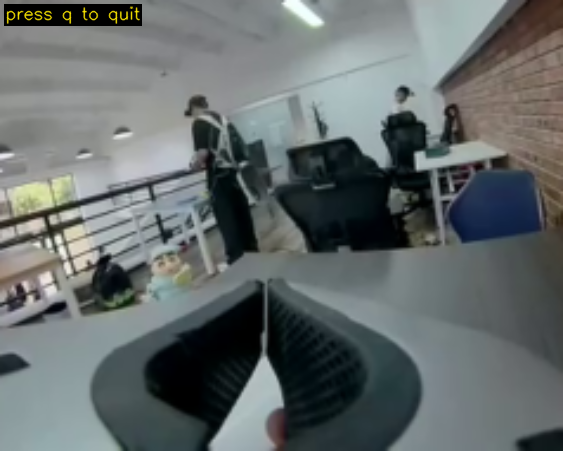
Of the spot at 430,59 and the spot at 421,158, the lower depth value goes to the spot at 421,158.
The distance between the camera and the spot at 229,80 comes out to 17.4 feet.
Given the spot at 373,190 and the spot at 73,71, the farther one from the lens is the spot at 73,71.
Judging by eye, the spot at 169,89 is 18.0 feet from the camera.
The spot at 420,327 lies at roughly 1.6 feet from the camera.
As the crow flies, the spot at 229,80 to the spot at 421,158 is 15.6 feet.
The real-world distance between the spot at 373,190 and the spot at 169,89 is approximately 20.1 feet.
